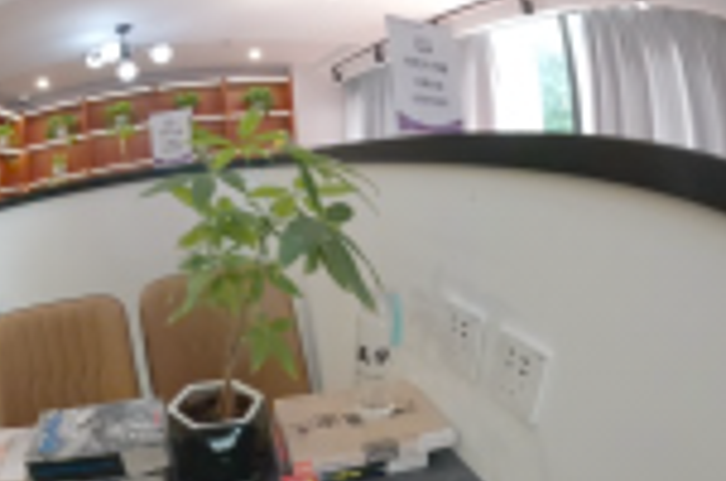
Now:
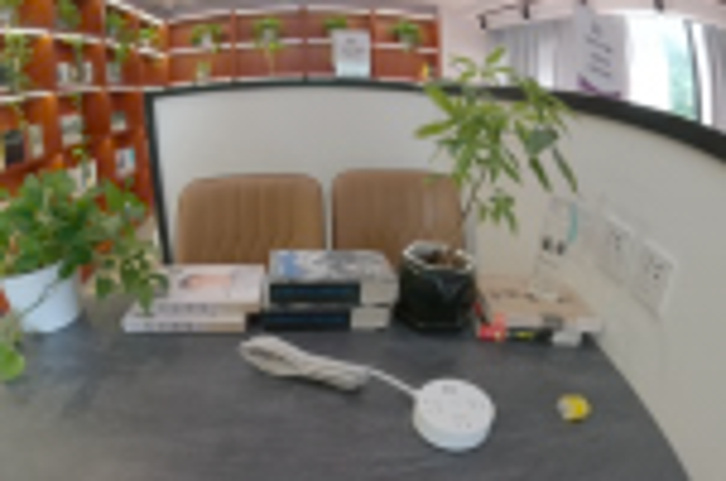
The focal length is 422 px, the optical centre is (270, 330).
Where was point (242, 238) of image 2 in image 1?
[54, 374]
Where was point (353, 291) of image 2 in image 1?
[113, 463]
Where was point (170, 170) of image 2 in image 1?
out of view
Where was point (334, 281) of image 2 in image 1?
[89, 455]
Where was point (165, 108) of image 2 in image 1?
out of view
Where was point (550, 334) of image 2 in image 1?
[383, 465]
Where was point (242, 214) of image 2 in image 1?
[49, 347]
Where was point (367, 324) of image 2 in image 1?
out of view
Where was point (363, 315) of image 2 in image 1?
out of view
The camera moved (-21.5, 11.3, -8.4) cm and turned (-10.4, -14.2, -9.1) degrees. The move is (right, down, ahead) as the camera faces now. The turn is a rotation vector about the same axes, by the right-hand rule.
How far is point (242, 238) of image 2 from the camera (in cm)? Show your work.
Same point in image 1: (54, 374)
Lens distortion: too large to triangulate
Estimated depth ~ 115.7 cm
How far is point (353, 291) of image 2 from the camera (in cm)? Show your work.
Same point in image 1: (113, 463)
Lens distortion: too large to triangulate
Estimated depth ~ 64.5 cm
